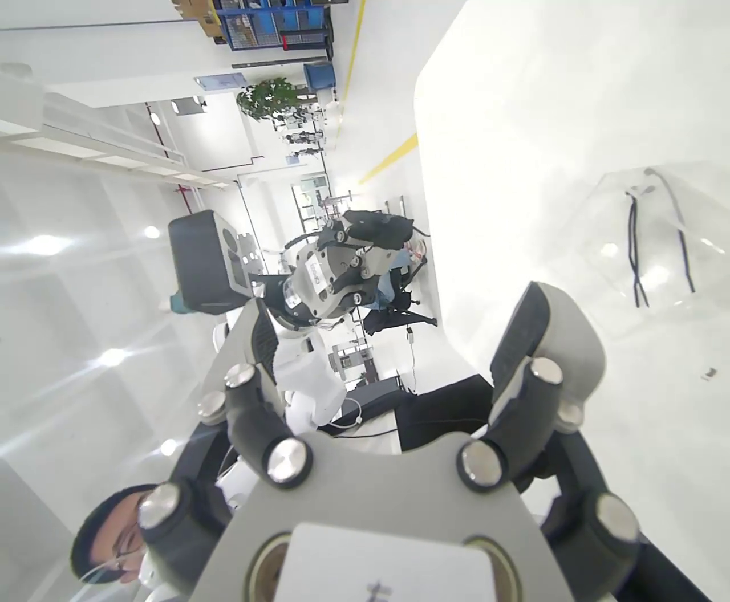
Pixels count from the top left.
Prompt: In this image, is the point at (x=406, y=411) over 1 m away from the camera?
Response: no

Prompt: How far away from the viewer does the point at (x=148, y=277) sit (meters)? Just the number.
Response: 4.841

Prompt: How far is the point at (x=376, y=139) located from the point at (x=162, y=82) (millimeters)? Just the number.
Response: 3705

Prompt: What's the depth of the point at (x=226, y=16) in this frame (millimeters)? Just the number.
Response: 3502

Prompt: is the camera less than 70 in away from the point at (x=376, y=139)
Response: no

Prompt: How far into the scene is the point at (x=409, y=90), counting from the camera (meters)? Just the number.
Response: 2.040

